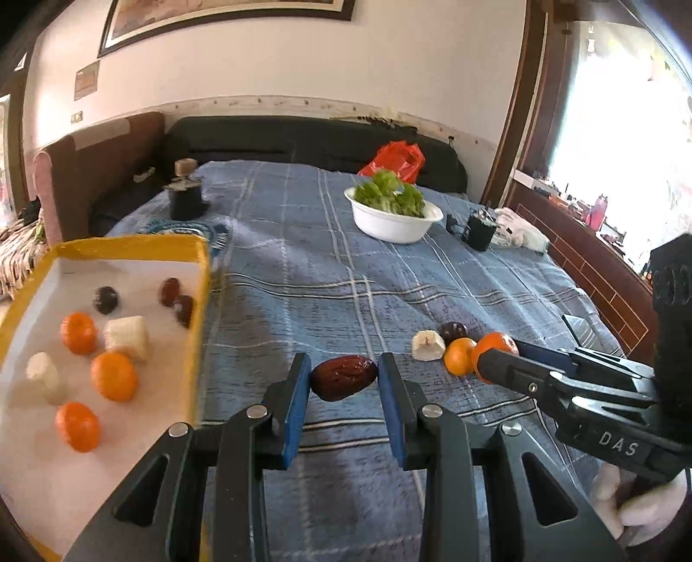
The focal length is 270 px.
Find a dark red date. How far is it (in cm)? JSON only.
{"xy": [344, 377], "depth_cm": 10.8}
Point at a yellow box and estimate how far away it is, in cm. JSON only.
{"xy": [197, 303], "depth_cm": 17.8}
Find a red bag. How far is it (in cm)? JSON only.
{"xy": [396, 161], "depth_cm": 101.2}
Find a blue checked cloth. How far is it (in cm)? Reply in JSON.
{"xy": [302, 267], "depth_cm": 29.4}
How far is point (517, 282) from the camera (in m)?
0.37
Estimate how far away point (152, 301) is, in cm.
20.9
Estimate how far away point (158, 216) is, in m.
0.33
